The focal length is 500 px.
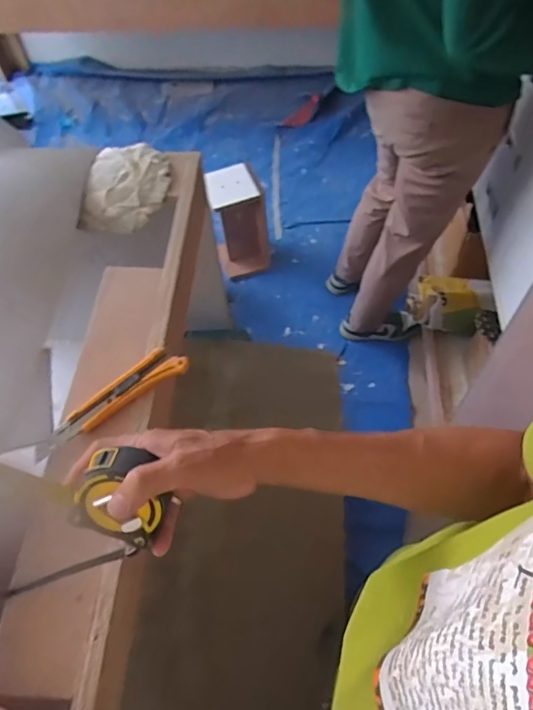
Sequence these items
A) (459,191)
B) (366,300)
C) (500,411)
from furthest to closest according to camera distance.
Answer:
1. (366,300)
2. (459,191)
3. (500,411)

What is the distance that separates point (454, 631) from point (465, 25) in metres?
0.843

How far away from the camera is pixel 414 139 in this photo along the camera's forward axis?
39.03 inches

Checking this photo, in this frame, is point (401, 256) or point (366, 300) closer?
point (401, 256)

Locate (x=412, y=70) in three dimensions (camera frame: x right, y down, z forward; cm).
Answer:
(26.6, -51.9, 91.7)

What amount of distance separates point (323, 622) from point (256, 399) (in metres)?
0.374

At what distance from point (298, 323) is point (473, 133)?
921mm

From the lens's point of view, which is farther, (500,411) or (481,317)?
(481,317)

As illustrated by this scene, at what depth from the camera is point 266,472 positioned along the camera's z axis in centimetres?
38.8

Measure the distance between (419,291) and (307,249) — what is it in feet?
1.826

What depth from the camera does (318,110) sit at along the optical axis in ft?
8.469

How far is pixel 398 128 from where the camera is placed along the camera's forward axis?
0.993 m

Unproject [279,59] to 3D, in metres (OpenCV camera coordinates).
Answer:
(0.064, -1.492, 2.541)

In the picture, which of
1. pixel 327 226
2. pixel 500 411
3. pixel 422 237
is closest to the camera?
pixel 500 411

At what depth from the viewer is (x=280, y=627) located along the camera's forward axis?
2.438 ft

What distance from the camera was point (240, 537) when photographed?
765 mm

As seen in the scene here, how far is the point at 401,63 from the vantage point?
3.014 feet

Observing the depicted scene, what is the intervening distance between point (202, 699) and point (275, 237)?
1.617m

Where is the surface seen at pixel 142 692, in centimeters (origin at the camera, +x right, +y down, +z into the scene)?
(-16.6, 45.2, 67.3)

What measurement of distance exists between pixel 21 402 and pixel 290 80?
247.8cm

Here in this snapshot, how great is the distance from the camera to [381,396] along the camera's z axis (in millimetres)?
1629

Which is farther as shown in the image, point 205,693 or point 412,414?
point 412,414

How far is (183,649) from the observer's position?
2.326 ft
